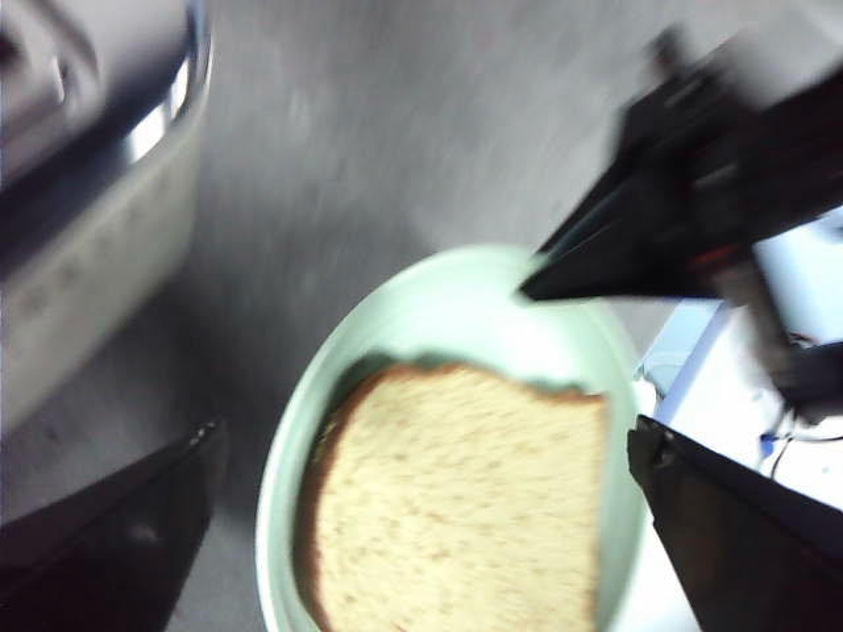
With the camera at the origin and axes x right, y down, z forward, what are the coordinates of the bread in cm? 0.7, 7.2, 22.7
